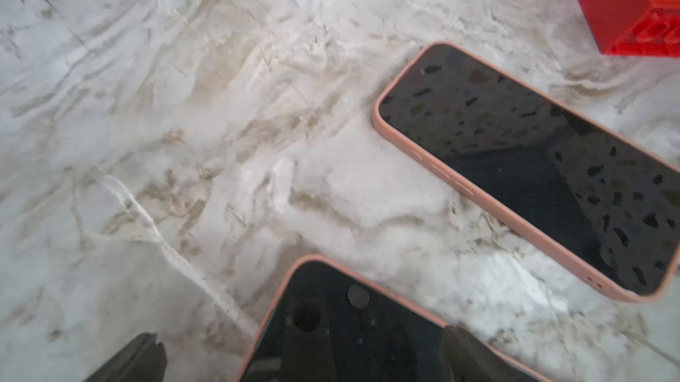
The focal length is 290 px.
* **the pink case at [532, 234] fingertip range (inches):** 5
